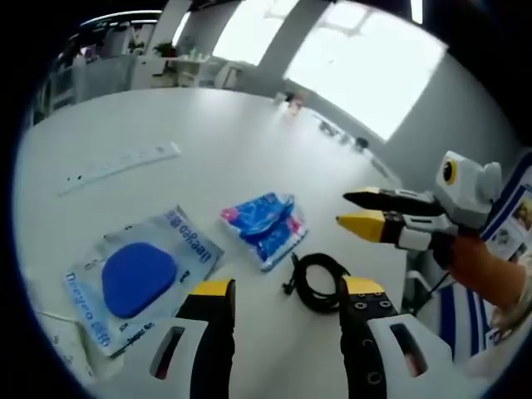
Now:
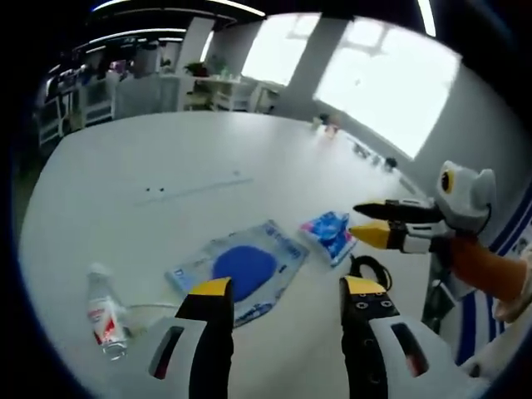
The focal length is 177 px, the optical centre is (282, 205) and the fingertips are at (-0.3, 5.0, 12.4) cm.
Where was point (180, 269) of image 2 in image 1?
[72, 273]
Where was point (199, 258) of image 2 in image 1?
[91, 260]
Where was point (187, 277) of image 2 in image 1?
[78, 282]
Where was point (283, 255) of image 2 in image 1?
[187, 257]
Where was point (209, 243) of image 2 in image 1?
[103, 239]
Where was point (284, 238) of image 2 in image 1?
[191, 233]
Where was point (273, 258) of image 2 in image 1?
[173, 261]
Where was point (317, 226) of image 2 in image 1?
[247, 213]
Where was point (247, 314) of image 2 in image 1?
[136, 336]
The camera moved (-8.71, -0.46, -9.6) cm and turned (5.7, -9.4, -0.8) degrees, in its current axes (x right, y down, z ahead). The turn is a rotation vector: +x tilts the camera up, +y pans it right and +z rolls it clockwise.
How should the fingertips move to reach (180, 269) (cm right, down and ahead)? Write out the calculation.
In image 1: (72, 273)
Lens distortion: too large to triangulate
Depth ≈ 19.8 cm
Right of the camera ≈ -13.9 cm
Down from the camera ≈ 8.7 cm
From the fingertips = (right, down, depth) - fingertips = (-13.9, 8.7, 19.8) - (-0.3, 5.0, 12.4) = (-13.6, 3.7, 7.4) cm
Between the fingers? no
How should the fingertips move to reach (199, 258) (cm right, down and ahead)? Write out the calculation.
In image 1: (91, 260)
Lens distortion: too large to triangulate
Depth ≈ 23.1 cm
Right of the camera ≈ -12.2 cm
Down from the camera ≈ 7.9 cm
From the fingertips = (right, down, depth) - fingertips = (-12.2, 7.9, 23.1) - (-0.3, 5.0, 12.4) = (-11.9, 2.9, 10.7) cm
Between the fingers? no
